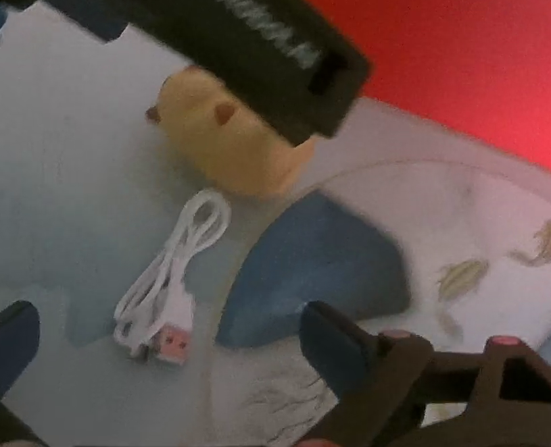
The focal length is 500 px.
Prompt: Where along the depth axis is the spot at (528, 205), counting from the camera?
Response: 25.7 cm.

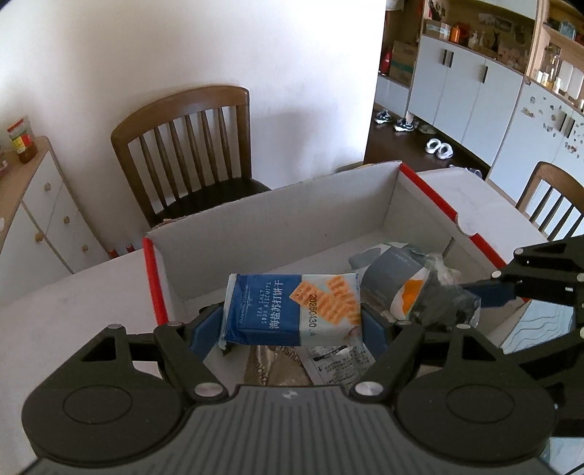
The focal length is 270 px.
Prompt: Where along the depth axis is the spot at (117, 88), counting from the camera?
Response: 60.7 cm.

